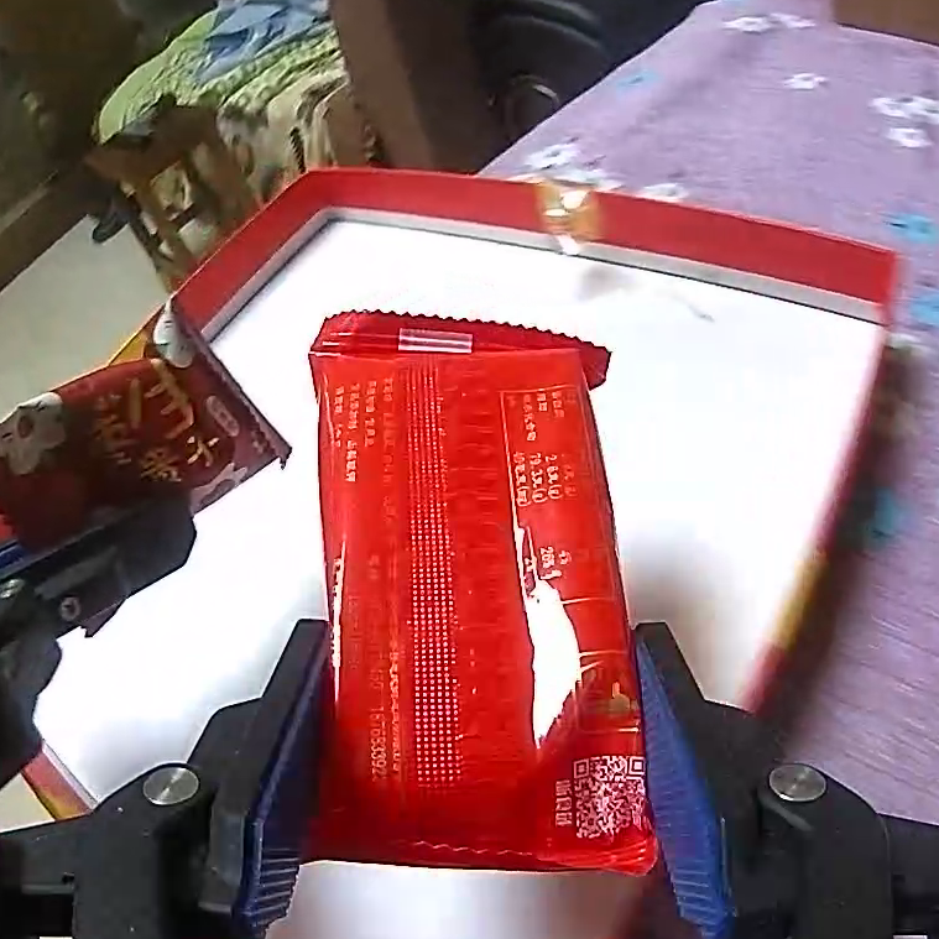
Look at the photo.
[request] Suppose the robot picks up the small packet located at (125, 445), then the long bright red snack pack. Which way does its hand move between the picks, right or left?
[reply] right
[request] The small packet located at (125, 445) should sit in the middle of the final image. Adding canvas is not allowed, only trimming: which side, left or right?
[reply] right
